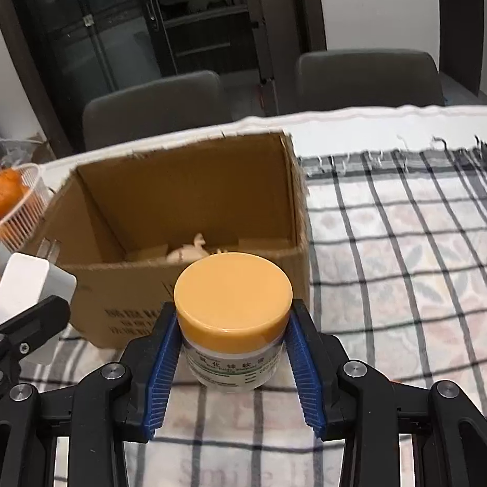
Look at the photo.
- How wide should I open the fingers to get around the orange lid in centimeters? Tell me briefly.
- Somewhere near 3.7 cm.
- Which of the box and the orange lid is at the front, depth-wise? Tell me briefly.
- Should be the orange lid.
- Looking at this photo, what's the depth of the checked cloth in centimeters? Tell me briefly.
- I'd say 29.2 cm.
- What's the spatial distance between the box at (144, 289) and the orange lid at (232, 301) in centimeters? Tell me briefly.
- It's about 13.0 cm.
